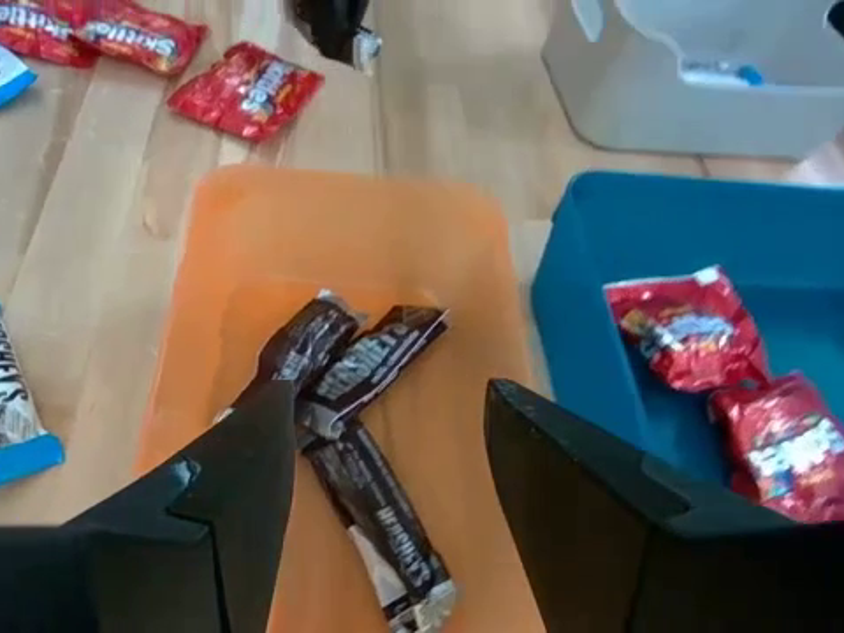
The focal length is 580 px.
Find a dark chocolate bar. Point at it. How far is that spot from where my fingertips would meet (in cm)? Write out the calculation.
Where the fingertips would meet: pixel (408, 411), depth ≈ 10.9 cm
Dark chocolate bar: pixel (385, 349), depth ≈ 25.3 cm
Ahead = object depth − fingertip depth = 25.3 − 10.9 = 14.4 cm
Right of the fingertips ≈ 0.4 cm
Down from the fingertips ≈ -0.3 cm
Total distance = √(ahead² + right² + down²) = √(14.4² + 0.4² + (-0.3)²) = 14.4 cm
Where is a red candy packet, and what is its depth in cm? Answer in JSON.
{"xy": [804, 473], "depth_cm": 24.2}
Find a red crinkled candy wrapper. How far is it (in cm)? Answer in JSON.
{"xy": [254, 90], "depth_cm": 35.6}
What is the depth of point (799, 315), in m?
0.31
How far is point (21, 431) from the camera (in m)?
0.22
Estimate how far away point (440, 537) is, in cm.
22.6
